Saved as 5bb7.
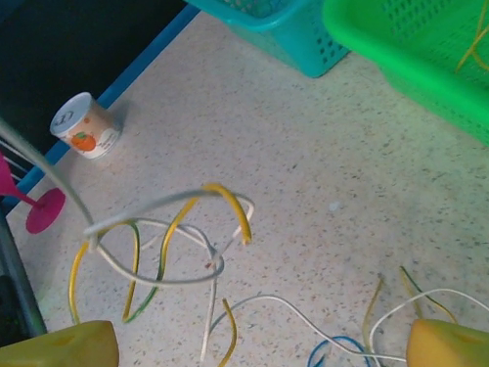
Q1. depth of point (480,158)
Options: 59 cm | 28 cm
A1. 28 cm

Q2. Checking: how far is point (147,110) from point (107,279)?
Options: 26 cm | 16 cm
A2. 26 cm

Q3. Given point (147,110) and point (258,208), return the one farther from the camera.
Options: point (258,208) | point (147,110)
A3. point (147,110)

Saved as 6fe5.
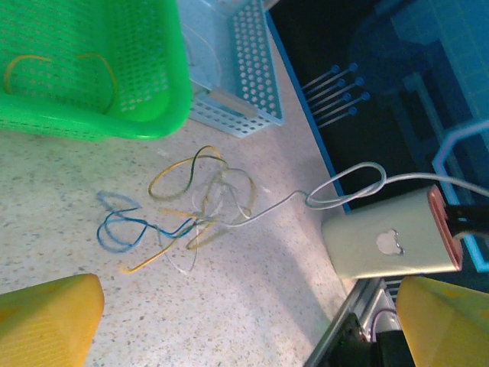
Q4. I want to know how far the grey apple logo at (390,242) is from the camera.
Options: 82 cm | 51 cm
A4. 51 cm

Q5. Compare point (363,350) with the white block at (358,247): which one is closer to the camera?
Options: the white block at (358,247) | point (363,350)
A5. point (363,350)

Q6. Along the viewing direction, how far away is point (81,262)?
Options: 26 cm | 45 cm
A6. 26 cm

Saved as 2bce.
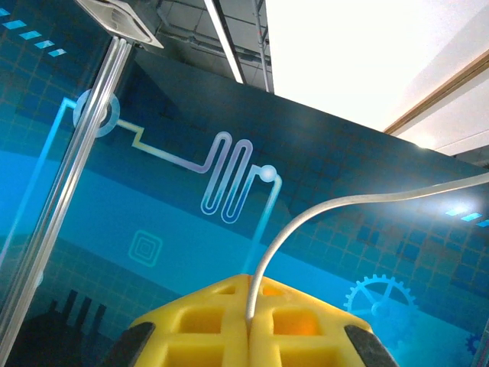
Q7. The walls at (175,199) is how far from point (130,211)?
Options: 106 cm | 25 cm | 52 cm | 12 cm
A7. 12 cm

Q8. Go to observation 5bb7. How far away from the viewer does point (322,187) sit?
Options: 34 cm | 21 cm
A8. 34 cm

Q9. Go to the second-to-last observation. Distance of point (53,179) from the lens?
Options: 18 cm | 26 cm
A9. 26 cm

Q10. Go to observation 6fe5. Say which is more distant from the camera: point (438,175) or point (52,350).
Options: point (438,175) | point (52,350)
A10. point (438,175)

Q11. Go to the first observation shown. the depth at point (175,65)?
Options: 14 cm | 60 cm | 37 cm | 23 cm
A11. 60 cm

